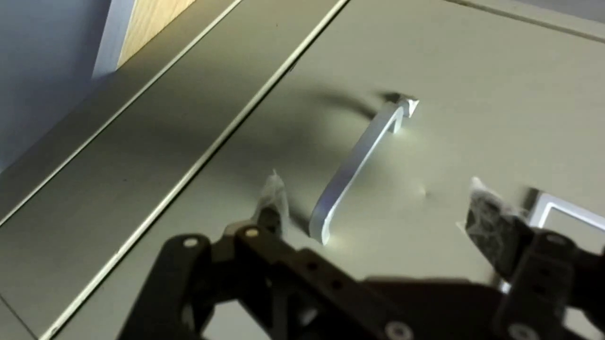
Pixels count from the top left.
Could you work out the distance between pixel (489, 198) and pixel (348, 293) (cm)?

9.6 cm

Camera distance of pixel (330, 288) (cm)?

8.4 cm

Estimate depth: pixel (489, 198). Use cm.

14.7 cm

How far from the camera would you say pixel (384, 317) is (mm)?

72 mm

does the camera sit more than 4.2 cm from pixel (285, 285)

yes

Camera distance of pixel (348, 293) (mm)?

81 mm

